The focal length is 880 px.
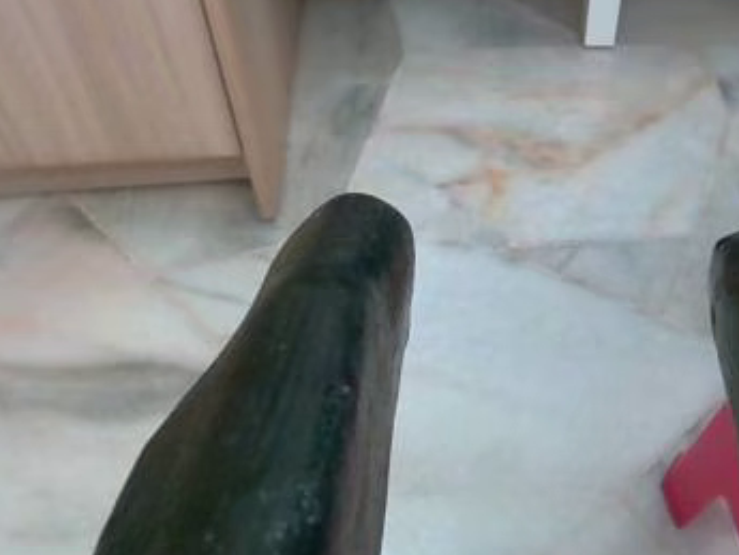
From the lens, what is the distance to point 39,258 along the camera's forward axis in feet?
2.884

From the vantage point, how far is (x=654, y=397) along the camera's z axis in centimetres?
72.8

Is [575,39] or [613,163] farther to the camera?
[575,39]

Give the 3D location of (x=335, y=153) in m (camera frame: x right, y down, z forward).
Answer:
(-0.035, -0.132, 0.940)

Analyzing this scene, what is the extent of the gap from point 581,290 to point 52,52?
0.493 metres

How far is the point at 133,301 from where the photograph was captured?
839mm

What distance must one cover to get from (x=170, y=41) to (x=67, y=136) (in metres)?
0.148

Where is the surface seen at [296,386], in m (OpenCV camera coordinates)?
(-0.005, 0.008, 0.066)

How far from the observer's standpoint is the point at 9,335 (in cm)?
82.8

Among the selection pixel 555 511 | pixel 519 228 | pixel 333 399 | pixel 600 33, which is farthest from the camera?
pixel 600 33

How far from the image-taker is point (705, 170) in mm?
883

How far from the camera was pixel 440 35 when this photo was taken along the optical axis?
1.054 metres

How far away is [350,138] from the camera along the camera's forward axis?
952 mm

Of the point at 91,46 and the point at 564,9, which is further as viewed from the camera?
the point at 564,9

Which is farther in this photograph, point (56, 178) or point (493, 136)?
point (493, 136)

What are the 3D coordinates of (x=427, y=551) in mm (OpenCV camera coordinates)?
(45, 204, 670)

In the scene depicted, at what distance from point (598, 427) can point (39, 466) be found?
17.62 inches

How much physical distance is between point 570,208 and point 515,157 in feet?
0.298

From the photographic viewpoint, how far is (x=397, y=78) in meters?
1.009

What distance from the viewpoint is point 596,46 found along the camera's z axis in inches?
40.27

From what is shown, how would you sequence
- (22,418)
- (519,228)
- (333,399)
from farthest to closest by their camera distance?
(519,228), (22,418), (333,399)

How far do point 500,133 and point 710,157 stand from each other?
229mm

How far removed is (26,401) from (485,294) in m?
0.399
